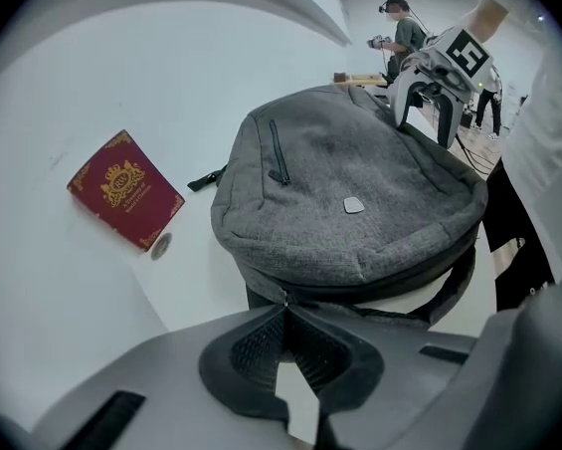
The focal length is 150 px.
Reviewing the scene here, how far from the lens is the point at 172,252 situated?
0.247m

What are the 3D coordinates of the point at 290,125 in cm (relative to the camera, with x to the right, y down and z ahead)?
(1.5, -15.4, 21.1)

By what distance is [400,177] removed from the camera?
15.4 centimetres

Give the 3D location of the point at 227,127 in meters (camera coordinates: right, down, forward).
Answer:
(-0.189, -0.341, 0.465)

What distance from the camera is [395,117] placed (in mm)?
174

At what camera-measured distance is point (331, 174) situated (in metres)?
0.182

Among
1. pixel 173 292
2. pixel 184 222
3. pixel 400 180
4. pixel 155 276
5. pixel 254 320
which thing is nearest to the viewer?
pixel 254 320

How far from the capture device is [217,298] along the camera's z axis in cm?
16.4

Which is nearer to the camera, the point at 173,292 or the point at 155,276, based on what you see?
the point at 173,292

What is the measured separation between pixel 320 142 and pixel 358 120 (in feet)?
0.246

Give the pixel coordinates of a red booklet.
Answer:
(125, 189)

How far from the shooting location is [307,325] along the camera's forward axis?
7.8 centimetres

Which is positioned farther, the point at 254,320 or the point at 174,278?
the point at 174,278

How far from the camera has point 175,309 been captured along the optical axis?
17.2cm

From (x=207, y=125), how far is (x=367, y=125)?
0.448 m

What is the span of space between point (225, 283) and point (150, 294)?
17.2 cm

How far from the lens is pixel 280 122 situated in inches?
8.54

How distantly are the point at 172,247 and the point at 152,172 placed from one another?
0.596 ft
